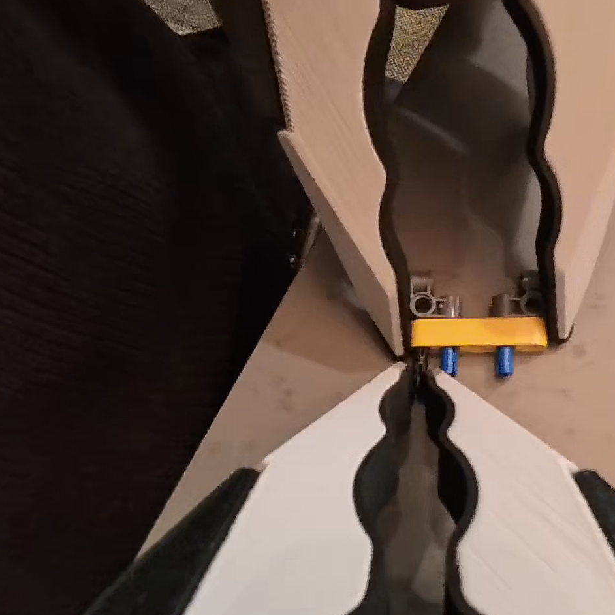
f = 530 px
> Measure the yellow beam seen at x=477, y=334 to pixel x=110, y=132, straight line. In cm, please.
Best guess: 16.1 cm.
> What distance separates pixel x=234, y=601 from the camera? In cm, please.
6.9 cm or so.
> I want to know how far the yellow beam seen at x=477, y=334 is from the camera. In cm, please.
Roughly 14.5 cm.
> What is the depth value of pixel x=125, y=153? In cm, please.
It's about 23.7 cm away.
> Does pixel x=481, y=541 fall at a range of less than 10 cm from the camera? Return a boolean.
True
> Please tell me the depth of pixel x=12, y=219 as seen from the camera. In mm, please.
Looks like 200 mm.
